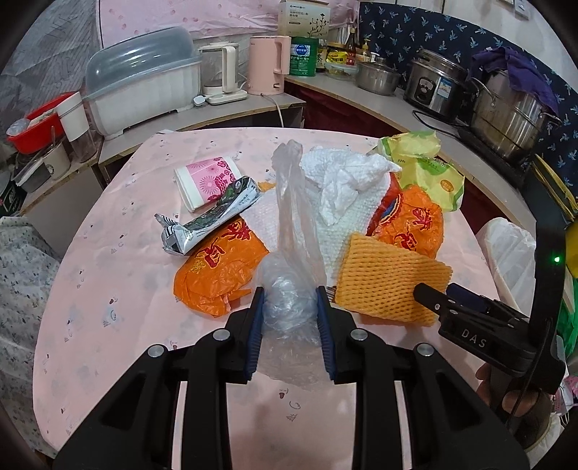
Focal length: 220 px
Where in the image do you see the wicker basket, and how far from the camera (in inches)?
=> I can't answer that: there isn't a wicker basket in the photo.
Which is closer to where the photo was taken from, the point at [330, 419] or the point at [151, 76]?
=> The point at [330, 419] is the nearer one.
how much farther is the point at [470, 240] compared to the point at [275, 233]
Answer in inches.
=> About 2.8 inches.
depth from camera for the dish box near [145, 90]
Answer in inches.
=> About 17.6 inches.
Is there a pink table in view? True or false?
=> True
